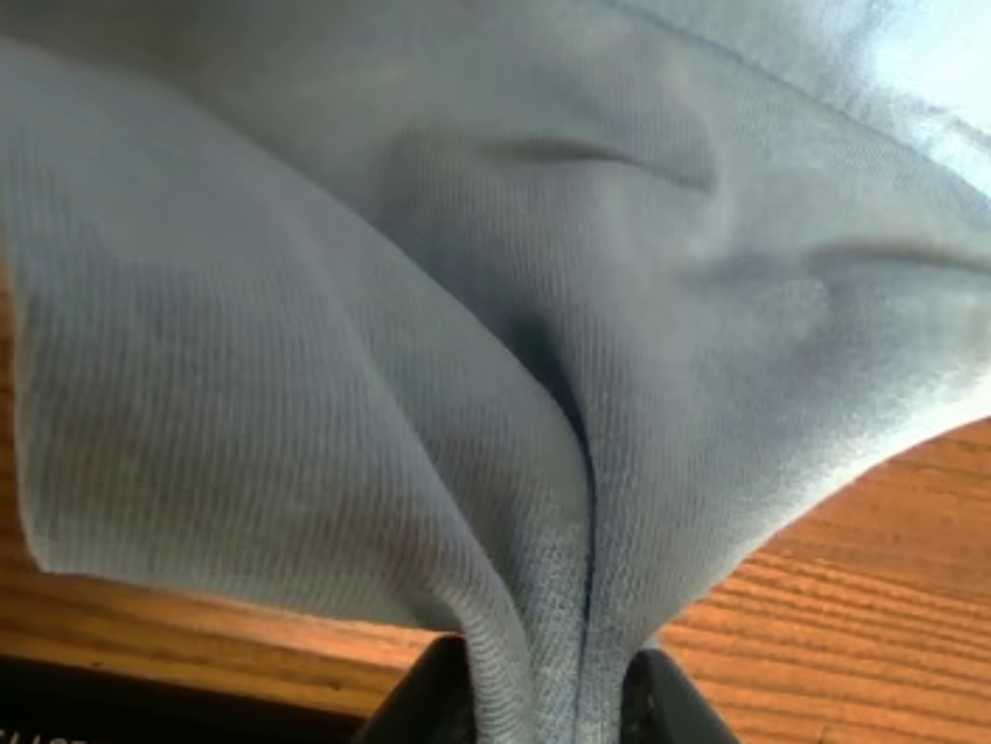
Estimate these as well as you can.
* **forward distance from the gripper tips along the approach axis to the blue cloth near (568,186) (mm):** 72
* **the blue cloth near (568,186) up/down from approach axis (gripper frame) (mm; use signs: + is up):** 33
